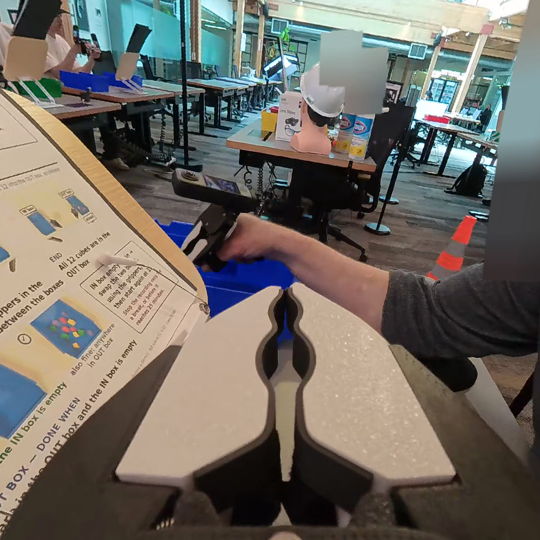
Please compare pixel (440, 227) and pixel (417, 292) and say which is nearer to the camera.
Answer:
pixel (417, 292)
does the camera sit more than 900 cm from pixel (408, 207)
Write 1 for yes and 0 for no.
Answer:
0
Distance of pixel (408, 207) relative to pixel (417, 292)?
Answer:
396.8 cm
Estimate how far from the lens pixel (7, 472) is.
Answer:
15.2 cm
